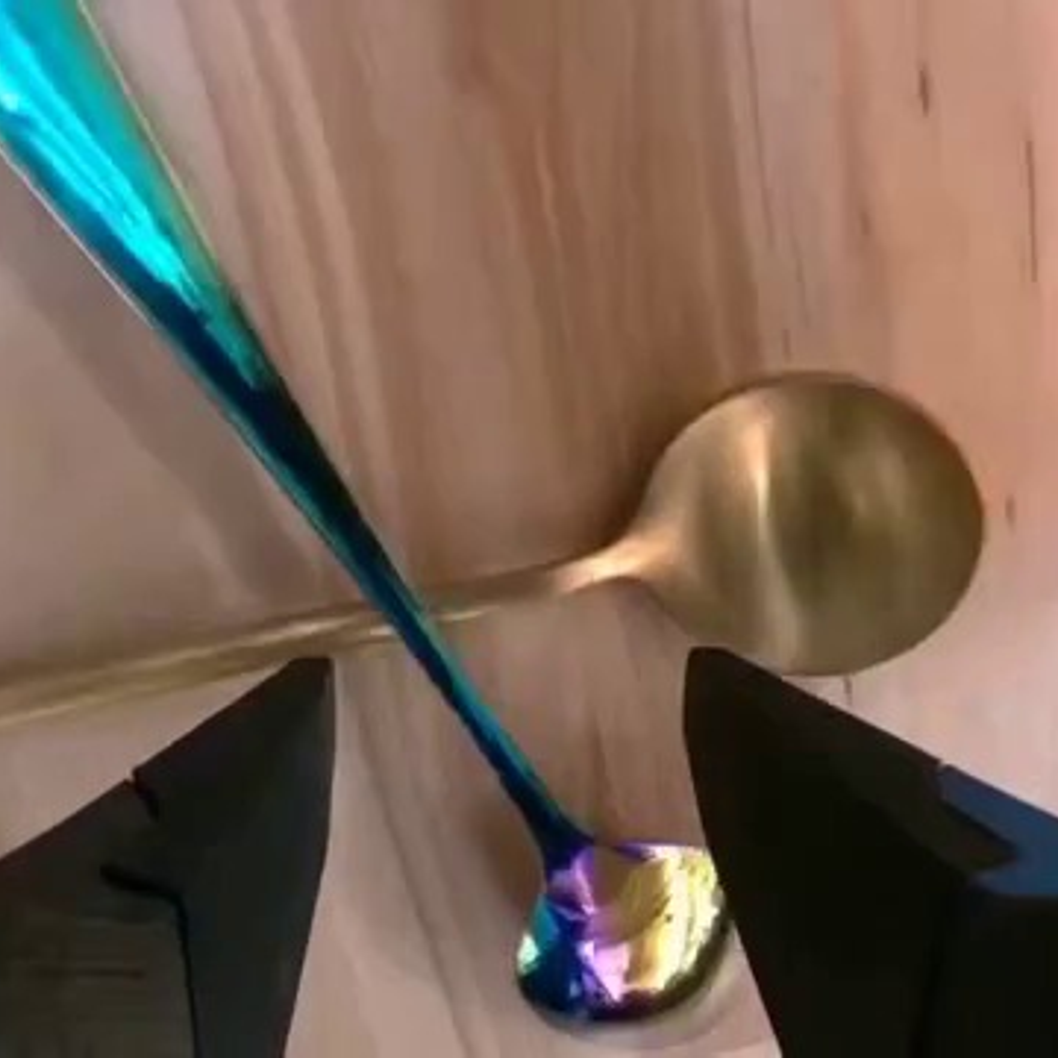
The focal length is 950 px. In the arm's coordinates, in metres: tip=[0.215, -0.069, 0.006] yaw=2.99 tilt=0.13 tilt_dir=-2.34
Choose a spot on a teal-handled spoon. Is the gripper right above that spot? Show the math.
Teal-handled spoon: at (236, 398)
Spot straight below the gripper: (491, 631)
Offset right in the image ≈ -0.031 m
Offset up in the image ≈ 0.033 m
Image right, in the arm's axes = (cos(yaw), sin(yaw)) = (cos(2.99), sin(2.99)) = (-0.989, 0.151)
Image up, in the arm's axes = (-sin(yaw), cos(yaw)) = (-0.151, -0.989)
Move = offset right * image right + offset up * image up = -0.031 * (-0.989, 0.151) + 0.033 * (-0.151, -0.989) = (0.026, -0.037) m
Target = tip + move = (0.215, -0.069) + (0.026, -0.037) = (0.241, -0.106) m
Length of the move = sqrt(0.026^2 + (-0.037)^2) = 0.045 m
Lined up (within 0.02 m)? 0.045 >= 0.02, so no
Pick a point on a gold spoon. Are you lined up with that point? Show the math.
Gold spoon: at (803, 530)
Spot straight below the gripper: (491, 631)
Offset right in the image ≈ 0.038 m
Offset up in the image ≈ 0.016 m
Image right, in the arm's axes = (cos(yaw), sin(yaw)) = (cos(2.99), sin(2.99)) = (-0.989, 0.151)
Image up, in the arm's axes = (-sin(yaw), cos(yaw)) = (-0.151, -0.989)
Move = offset right * image right + offset up * image up = 0.038 * (-0.989, 0.151) + 0.016 * (-0.151, -0.989) = (-0.040, -0.010) m
Target = tip + move = (0.215, -0.069) + (-0.040, -0.010) = (0.175, -0.079) m
Length of the move = sqrt((-0.040)^2 + (-0.010)^2) = 0.041 m
Lined up (within 0.02 m)? 0.041 >= 0.02, so no
